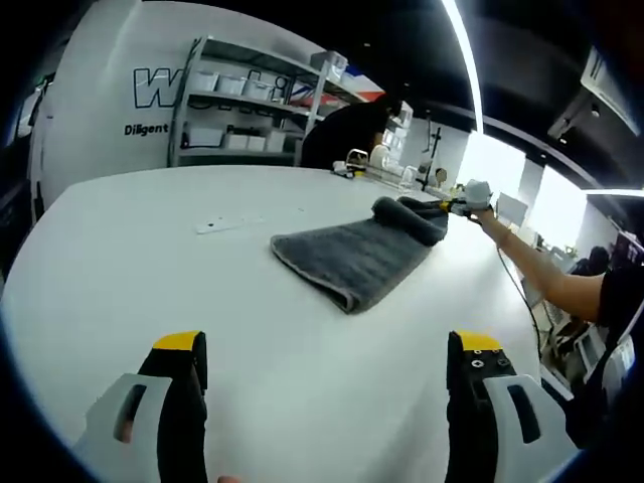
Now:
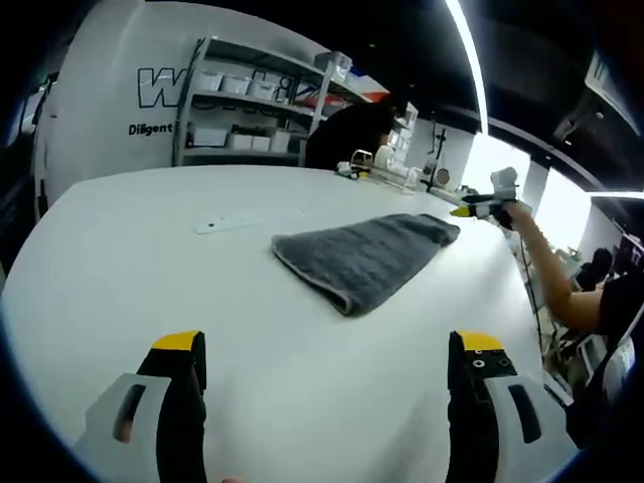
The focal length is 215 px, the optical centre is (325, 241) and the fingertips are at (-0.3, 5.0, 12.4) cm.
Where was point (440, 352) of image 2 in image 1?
[438, 350]
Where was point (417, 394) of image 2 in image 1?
[415, 392]
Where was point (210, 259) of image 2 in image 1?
[212, 259]
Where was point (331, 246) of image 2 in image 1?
[330, 244]
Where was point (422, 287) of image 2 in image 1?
[420, 283]
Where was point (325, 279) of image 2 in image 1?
[325, 277]
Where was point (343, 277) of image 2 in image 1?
[343, 275]
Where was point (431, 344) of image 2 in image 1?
[429, 340]
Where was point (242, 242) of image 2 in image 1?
[242, 241]
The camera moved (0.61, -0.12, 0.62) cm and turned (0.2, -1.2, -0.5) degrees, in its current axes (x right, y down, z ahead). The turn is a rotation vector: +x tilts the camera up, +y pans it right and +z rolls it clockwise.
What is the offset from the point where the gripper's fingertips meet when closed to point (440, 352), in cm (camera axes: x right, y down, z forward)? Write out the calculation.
Same point in image 1: (438, 350)
Lens distortion: too large to triangulate
Depth ~ 19.8 cm
Right of the camera ~ 13.3 cm
Down from the camera ~ 12.8 cm
Offset = (right, down, depth) - fingertips = (13.3, 12.8, 19.8) - (-0.3, 5.0, 12.4) = (13.6, 7.8, 7.4) cm
Between the fingers? no
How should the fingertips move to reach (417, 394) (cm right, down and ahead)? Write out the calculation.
Same point in image 1: (415, 392)
Lens distortion: too large to triangulate
Depth ~ 14.7 cm
Right of the camera ~ 8.4 cm
Down from the camera ~ 14.1 cm
Offset = (right, down, depth) - fingertips = (8.4, 14.1, 14.7) - (-0.3, 5.0, 12.4) = (8.7, 9.1, 2.3) cm
Between the fingers? no
